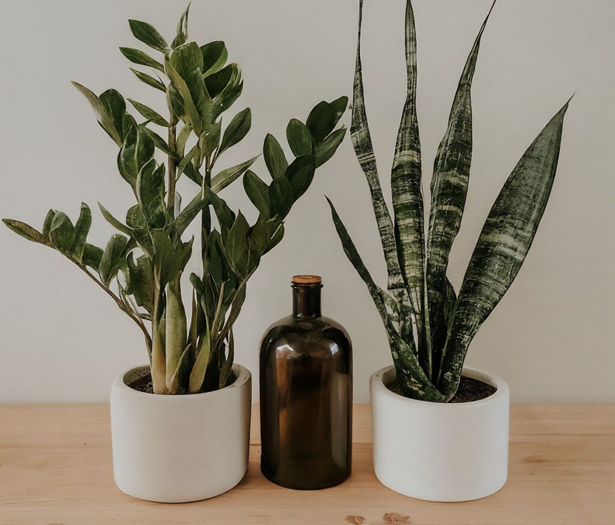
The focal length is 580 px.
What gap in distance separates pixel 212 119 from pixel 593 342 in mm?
661

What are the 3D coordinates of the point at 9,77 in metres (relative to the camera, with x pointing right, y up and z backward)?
(-0.43, 0.27, -0.84)

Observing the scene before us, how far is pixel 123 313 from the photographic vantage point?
0.88m

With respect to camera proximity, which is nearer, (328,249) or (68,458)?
(68,458)

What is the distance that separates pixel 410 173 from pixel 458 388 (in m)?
0.25

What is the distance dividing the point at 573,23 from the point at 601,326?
44cm

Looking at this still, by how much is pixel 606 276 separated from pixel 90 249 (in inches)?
28.3

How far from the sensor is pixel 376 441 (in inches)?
25.1

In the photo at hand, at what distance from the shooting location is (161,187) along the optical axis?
0.54 meters

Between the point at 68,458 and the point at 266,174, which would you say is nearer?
the point at 68,458

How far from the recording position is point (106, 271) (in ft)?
2.00

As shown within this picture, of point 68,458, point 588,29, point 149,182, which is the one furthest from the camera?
point 588,29

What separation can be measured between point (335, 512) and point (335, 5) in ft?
2.16

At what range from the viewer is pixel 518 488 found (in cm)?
63

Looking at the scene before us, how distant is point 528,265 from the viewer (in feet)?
2.83

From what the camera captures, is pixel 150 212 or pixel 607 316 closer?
pixel 150 212

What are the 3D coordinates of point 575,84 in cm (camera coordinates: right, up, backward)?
(38, 25, -83)

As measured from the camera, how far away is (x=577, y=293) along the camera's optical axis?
0.87 metres

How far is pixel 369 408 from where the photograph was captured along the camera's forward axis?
0.87m

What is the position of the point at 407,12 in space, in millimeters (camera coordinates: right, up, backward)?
(105, 261, -609)

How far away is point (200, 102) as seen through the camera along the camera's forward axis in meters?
0.55

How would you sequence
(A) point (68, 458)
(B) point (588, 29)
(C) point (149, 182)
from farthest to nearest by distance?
(B) point (588, 29)
(A) point (68, 458)
(C) point (149, 182)

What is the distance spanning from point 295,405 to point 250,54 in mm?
495
